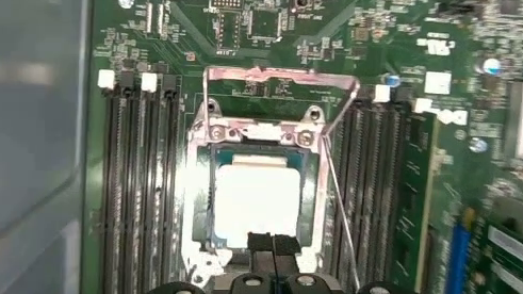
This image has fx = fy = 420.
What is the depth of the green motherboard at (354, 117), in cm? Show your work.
Physical size ≈ 23.0 cm
Opposite edges: (88, 117), (510, 117)
Size in pixels = 510 − 88 = 422 px
Distance = focal length × physical size / size in pixels = 420 × 23.0 / 422 = 22.9 cm
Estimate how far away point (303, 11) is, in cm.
22.3
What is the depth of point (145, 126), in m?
0.221
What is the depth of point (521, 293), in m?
0.185
